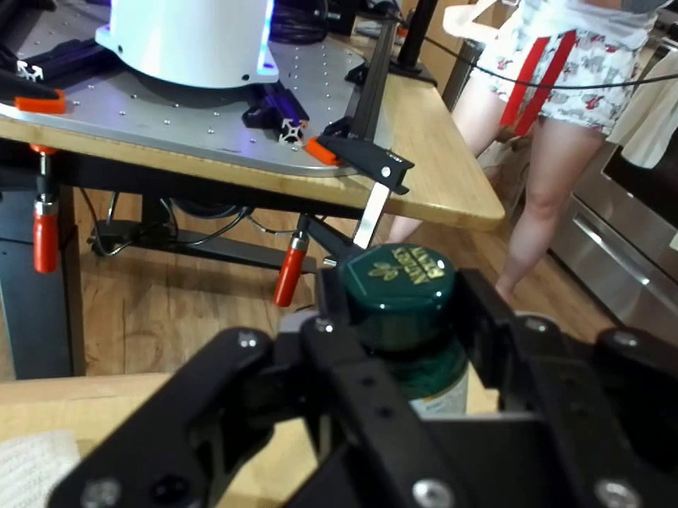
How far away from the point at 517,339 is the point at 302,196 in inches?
15.38

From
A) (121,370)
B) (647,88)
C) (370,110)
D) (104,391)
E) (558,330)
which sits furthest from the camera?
(647,88)

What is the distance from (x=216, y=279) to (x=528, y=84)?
1104 millimetres

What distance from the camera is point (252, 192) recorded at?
0.51 m

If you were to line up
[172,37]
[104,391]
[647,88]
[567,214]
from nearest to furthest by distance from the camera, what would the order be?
[104,391]
[172,37]
[647,88]
[567,214]

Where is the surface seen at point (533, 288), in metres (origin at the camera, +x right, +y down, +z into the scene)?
(0.787, 0.140, 2.158)

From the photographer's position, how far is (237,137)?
0.50 m

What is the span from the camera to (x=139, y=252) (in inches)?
65.94

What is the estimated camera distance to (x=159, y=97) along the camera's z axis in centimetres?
51.9

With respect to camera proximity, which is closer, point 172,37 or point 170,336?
point 172,37

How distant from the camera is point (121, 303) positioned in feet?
4.88

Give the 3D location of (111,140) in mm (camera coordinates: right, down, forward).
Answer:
(-203, -102, 451)

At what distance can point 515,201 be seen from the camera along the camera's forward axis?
253.0 cm

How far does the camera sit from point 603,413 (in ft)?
0.30

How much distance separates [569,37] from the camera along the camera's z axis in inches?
54.29

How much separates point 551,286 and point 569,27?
44.58 inches

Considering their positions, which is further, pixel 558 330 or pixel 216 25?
pixel 216 25

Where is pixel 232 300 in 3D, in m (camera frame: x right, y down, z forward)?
(-0.340, 0.146, 1.620)

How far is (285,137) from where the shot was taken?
0.51 m

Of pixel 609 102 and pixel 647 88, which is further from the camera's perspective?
pixel 647 88

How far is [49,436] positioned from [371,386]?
0.23 m

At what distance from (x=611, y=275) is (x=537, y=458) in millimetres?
2281

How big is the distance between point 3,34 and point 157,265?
1.19 m
